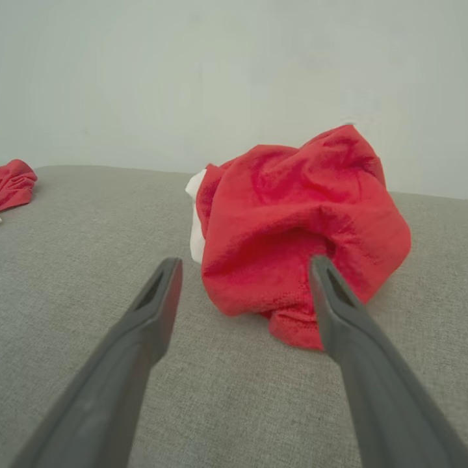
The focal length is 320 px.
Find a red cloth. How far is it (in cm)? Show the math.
Location: (292, 194)
Opposite edges: (203, 281), (394, 205)
Apparent size = √((394 - 203)² + (281 - 205)²) = 206 px
Real size ≈ 12.6 cm
Distance from the camera = focal length · real size / apparent size = 320 · 12.6 / 206 = 19.6 cm
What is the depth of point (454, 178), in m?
0.509
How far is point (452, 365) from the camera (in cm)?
18.7
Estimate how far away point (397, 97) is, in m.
0.481
